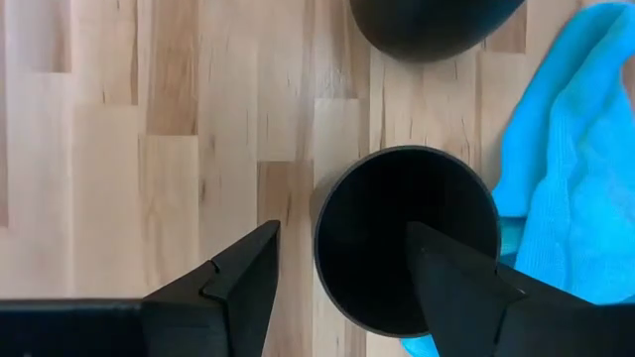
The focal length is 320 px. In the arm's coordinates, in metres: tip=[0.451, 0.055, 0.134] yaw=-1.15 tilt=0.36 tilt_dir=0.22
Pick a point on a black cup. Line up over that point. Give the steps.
Black cup: at (422, 30)
Where the gripper would land: (319, 206)
Gap right in the image ≈ 0.054 m
Gap up in the image ≈ 0.104 m
Image right, in the arm's axes = (cos(yaw), sin(yaw)) = (cos(-1.15), sin(-1.15)) = (0.408, -0.913)
Image up, in the arm's axes = (-sin(yaw), cos(yaw)) = (0.913, 0.408)
Move = gap right · image right + gap up · image up = 0.054 · (0.408, -0.913) + 0.104 · (0.913, 0.408) = (0.117, -0.007) m
Goal = tip + move = (0.451, 0.055) + (0.117, -0.007) = (0.568, 0.048) m
Distance to move = √(0.117² + (-0.007)²) = 0.117 m
Lined up to begin with (within 0.02 m)? 0.117 ≥ 0.02, so no
